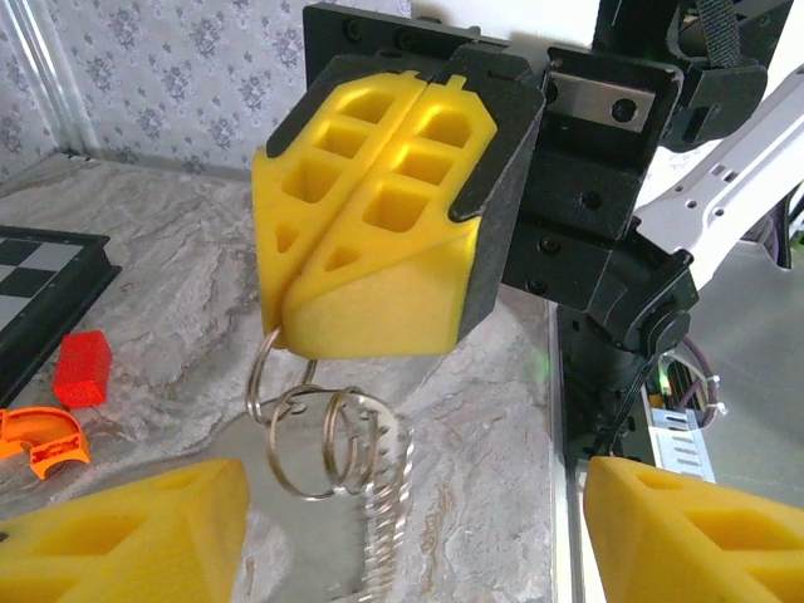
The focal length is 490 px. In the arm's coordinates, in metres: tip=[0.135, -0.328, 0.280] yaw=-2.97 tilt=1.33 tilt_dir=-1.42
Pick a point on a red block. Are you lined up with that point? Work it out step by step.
Red block: at (84, 358)
Going straight down, the gripper lands: below the image
Error right in the image ≈ -0.260 m
Error up in the image ≈ 0.229 m
Image right, in the arm's axes = (cos(yaw), sin(yaw)) = (cos(-2.97), sin(-2.97)) = (-0.985, -0.171)
Image up, in the arm's axes = (-sin(yaw), cos(yaw)) = (0.171, -0.985)
Move = error right * image right + error up * image up = -0.260 * (-0.985, -0.171) + 0.229 * (0.171, -0.985) = (0.295, -0.181) m
Goal = tip + move = (0.135, -0.328) + (0.295, -0.181) = (0.430, -0.509) m
Length of the move = sqrt(0.295^2 + (-0.181)^2) = 0.346 m
Lined up (within 0.02 m)? 0.346 >= 0.02, so no
